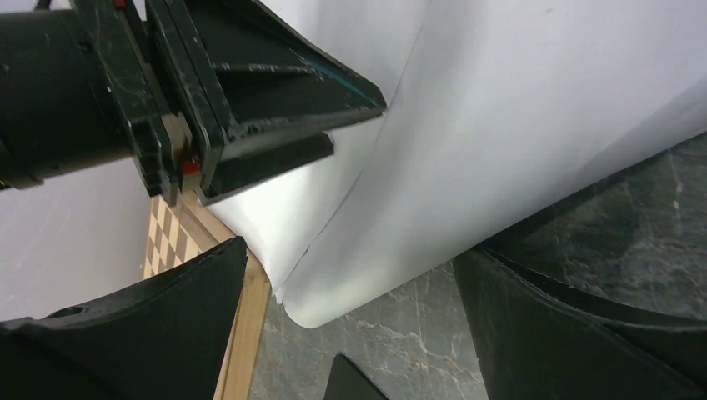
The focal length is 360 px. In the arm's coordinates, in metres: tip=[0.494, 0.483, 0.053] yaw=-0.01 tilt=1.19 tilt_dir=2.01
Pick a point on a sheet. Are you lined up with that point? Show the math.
Sheet: pixel (544, 91)
Going straight down, the gripper lands at: (402, 242)
Error right in the picture ≈ 0.068 m
Error up in the picture ≈ 0.054 m
Picture right, in the arm's axes = (cos(yaw), sin(yaw)) = (cos(-0.01), sin(-0.01)) = (1.000, -0.010)
Picture up, in the arm's axes = (-sin(yaw), cos(yaw)) = (0.010, 1.000)
Move = error right × picture right + error up × picture up = 0.068 × (1.000, -0.010) + 0.054 × (0.010, 1.000) = (0.069, 0.053) m
Target = tip + move = (0.494, 0.483) + (0.069, 0.053) = (0.563, 0.536) m
Distance to move = √(0.069² + 0.053²) = 0.087 m
Lined up (within 0.02 m)? 0.087 ≥ 0.02, so no
